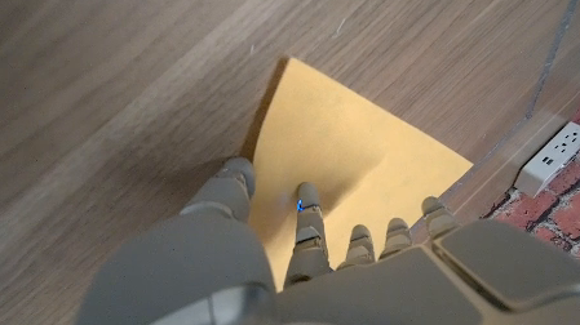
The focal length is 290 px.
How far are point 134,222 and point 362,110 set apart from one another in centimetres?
15.2

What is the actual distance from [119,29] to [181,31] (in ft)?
0.071

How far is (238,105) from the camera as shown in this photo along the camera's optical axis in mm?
152

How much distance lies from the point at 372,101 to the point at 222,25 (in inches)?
4.55

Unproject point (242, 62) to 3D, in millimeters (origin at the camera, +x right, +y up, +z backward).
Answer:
(-22, 43, -142)

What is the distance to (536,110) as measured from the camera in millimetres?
419

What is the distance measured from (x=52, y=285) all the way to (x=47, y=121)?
8.2 centimetres

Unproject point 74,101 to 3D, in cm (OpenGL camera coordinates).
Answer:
(-8.1, 2.1, -11.4)

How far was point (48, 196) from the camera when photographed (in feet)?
0.409

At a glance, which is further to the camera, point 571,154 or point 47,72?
point 571,154

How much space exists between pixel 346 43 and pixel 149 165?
0.400 feet

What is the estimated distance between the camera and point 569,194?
1.923 ft

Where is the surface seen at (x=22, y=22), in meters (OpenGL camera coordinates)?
(-0.084, 0.040, -0.098)

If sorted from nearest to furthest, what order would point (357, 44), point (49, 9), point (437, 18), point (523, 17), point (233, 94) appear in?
point (49, 9) → point (233, 94) → point (357, 44) → point (437, 18) → point (523, 17)

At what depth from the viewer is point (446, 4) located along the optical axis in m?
0.198

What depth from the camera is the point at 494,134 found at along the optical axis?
1.229 feet

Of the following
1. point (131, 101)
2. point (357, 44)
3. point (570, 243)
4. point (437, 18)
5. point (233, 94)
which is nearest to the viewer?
point (131, 101)

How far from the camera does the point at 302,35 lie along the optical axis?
0.153 m

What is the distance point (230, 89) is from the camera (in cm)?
14.6

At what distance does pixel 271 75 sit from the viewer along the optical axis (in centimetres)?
15.4

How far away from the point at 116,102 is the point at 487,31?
0.891 feet

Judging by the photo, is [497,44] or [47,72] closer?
[47,72]

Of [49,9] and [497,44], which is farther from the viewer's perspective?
[497,44]
